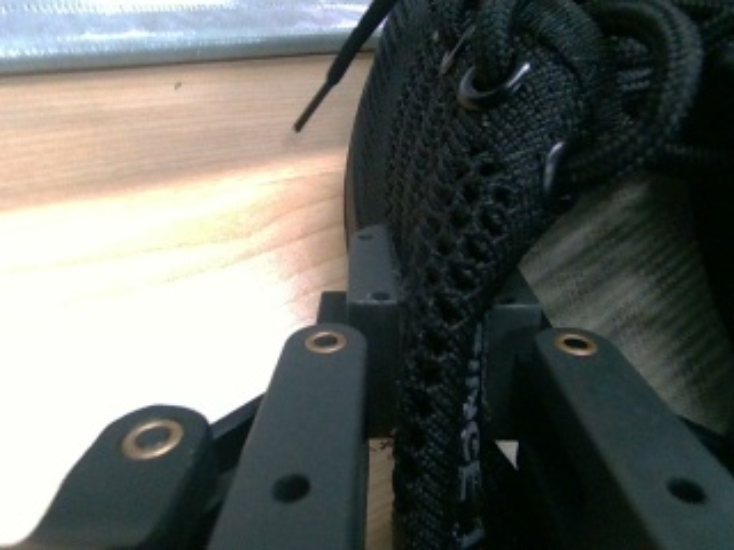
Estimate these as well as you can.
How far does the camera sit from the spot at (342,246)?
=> 17.1 centimetres
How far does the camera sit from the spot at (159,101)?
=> 18.1 centimetres
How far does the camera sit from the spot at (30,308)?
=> 13.5 centimetres
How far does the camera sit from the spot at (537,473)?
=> 7.1 centimetres
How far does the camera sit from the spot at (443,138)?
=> 8.7 centimetres
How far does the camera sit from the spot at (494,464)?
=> 7.9 centimetres
